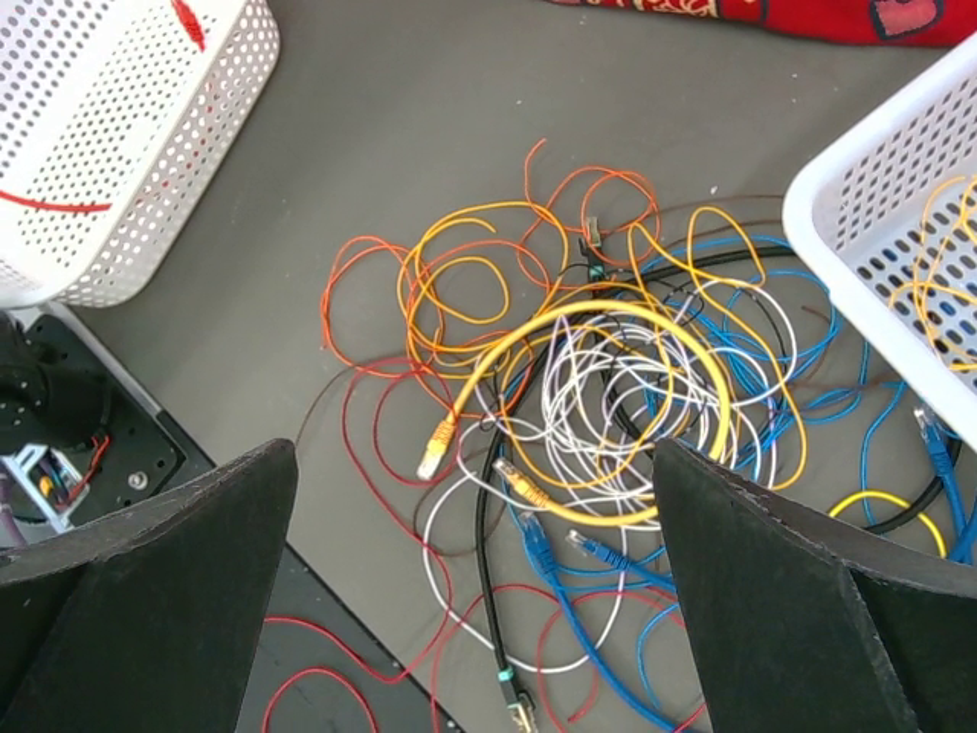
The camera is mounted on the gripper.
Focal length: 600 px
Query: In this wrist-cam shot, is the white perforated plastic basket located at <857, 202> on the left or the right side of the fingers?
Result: I'd say right.
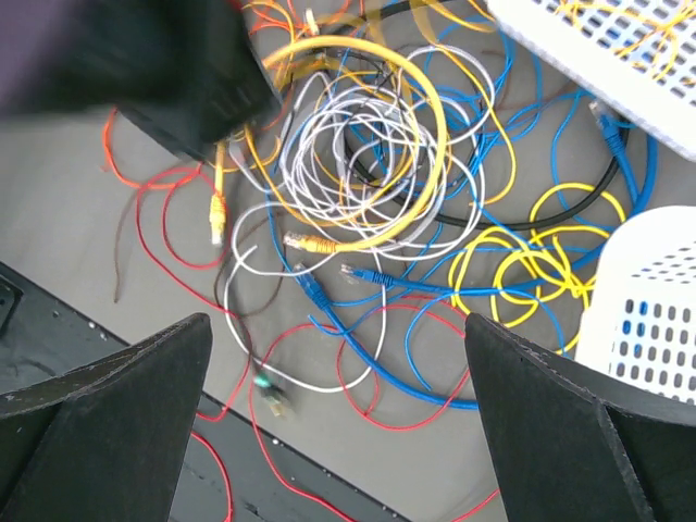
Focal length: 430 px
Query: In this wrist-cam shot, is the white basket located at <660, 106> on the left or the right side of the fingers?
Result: I'd say right.
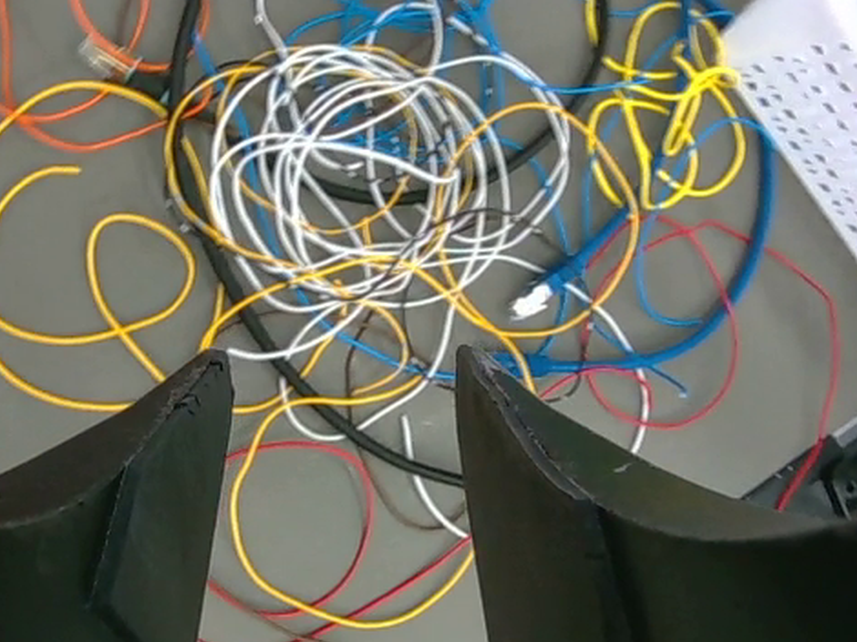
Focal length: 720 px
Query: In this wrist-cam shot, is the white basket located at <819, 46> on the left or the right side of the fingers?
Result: I'd say right.
